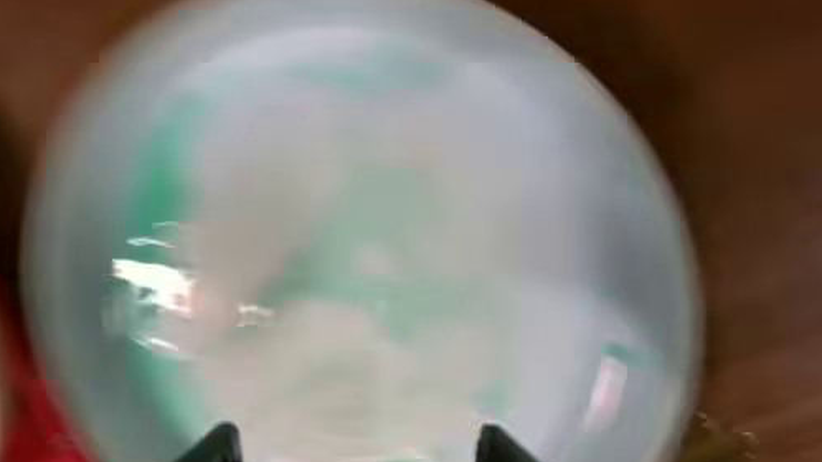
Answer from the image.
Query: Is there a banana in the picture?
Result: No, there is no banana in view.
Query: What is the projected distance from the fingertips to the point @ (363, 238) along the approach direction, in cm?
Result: That'd be 7 cm.
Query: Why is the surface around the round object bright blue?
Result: The surface around the round object is actually brown, not bright blue.
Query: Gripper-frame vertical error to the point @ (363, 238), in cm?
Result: 1 cm up.
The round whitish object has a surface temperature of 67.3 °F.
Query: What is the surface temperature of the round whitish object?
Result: The round whitish object's surface temperature is 67.3 °F.
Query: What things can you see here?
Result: A round whitish dish-like object with green patches, a brown surface, something red, and two dark gripper tips.
